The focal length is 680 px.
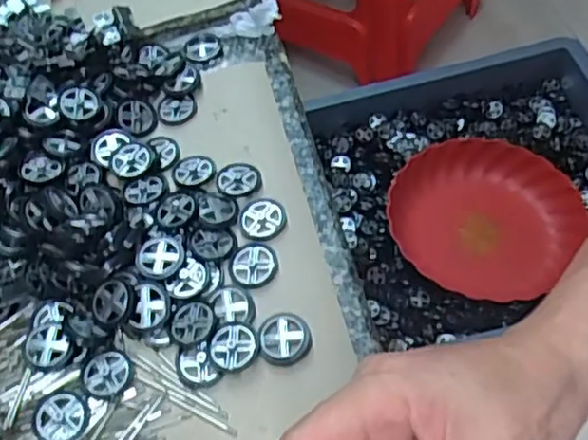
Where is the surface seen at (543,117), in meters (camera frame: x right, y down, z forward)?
(0.341, -0.141, 0.949)

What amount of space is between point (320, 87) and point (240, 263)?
3.613 feet

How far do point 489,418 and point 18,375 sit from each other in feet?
0.802

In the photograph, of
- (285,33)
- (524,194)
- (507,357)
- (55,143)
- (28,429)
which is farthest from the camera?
(285,33)

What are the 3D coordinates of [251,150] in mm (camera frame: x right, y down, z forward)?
(-27, -44, 430)

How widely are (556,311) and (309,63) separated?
1195 millimetres

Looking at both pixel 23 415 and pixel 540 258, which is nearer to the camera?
pixel 23 415

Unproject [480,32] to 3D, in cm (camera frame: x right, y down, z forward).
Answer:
(41.3, -41.7, 153.7)

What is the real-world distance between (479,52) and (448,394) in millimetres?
1451

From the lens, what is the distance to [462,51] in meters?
1.543

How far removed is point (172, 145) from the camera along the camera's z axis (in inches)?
17.38

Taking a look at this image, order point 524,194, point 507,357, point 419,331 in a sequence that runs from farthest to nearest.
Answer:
point 524,194 > point 419,331 > point 507,357

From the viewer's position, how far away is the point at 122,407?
1.117 ft

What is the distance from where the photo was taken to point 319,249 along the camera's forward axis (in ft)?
1.265

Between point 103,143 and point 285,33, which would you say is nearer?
point 103,143

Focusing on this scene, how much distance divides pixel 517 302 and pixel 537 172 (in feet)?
0.688

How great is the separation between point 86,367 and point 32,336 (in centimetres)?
3.6

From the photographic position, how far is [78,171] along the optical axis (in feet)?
1.386

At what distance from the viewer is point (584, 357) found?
261mm

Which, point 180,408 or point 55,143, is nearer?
point 180,408

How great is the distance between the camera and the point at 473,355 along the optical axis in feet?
0.819

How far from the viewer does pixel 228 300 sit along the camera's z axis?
367 millimetres

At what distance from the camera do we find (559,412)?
0.792 feet
